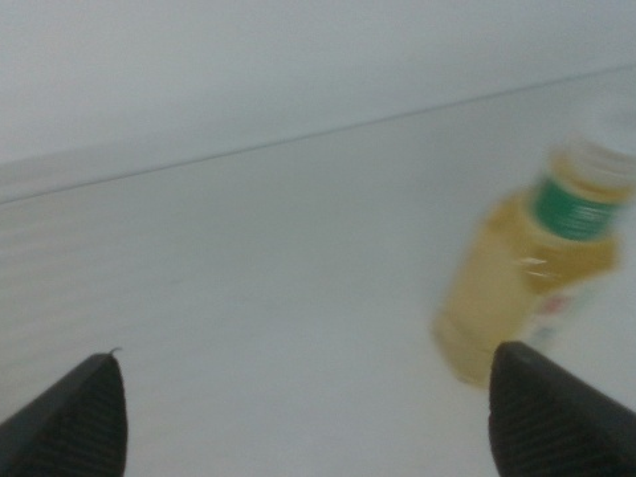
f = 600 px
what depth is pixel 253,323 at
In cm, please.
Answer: roughly 42.3 centimeters
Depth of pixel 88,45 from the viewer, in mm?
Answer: roughly 397 millimeters
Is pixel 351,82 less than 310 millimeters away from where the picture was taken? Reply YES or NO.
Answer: NO
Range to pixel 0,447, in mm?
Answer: roughly 80 millimeters
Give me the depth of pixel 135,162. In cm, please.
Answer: roughly 49.5 centimeters
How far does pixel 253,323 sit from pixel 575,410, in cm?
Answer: roughly 34.6 centimeters
